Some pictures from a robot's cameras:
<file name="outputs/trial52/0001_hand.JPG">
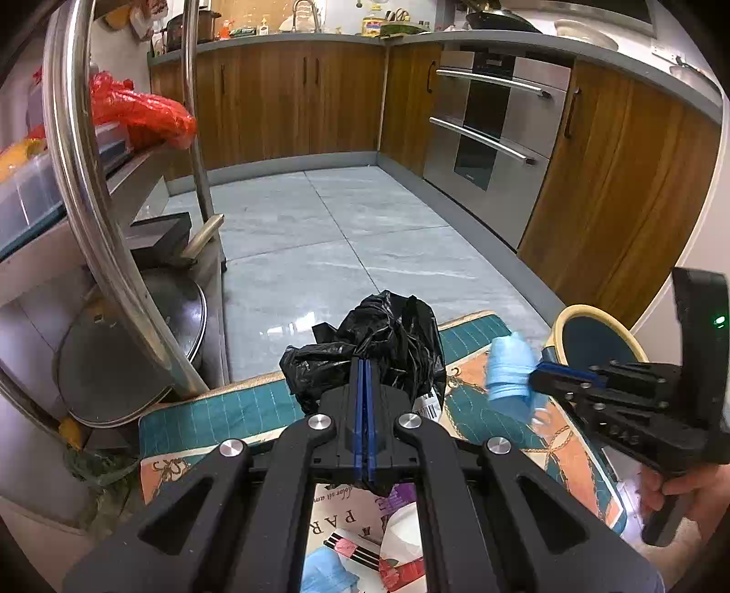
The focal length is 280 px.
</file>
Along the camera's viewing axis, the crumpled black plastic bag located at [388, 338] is 12.8 cm out.
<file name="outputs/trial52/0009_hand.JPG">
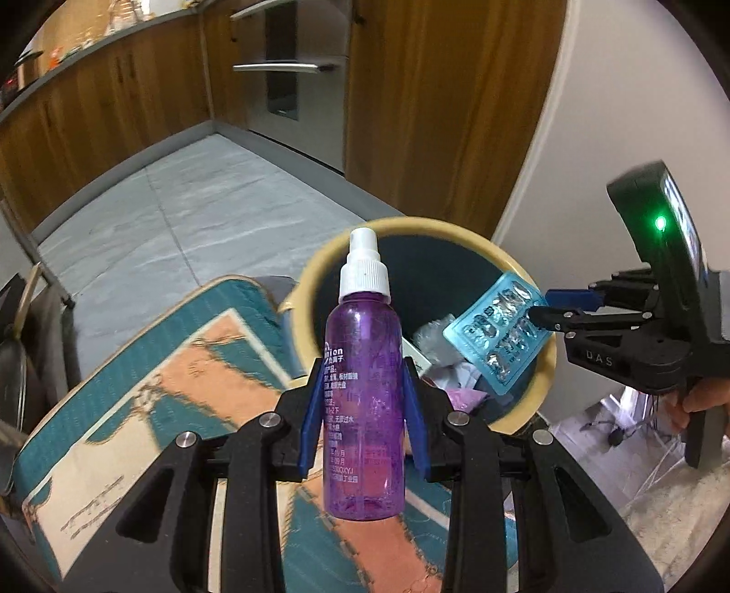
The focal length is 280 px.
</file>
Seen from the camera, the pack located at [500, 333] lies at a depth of 19.6 cm.
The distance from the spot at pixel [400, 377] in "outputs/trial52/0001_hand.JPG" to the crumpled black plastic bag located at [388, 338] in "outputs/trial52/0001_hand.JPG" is 2.0 cm.
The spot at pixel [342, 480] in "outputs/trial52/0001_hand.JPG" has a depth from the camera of 6.7 cm.
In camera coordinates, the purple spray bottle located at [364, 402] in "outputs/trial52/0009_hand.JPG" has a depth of 9.4 cm.
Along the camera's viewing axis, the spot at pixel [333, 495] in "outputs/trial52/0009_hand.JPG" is 8.3 cm out.
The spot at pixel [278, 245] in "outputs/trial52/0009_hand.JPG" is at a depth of 66.4 cm.
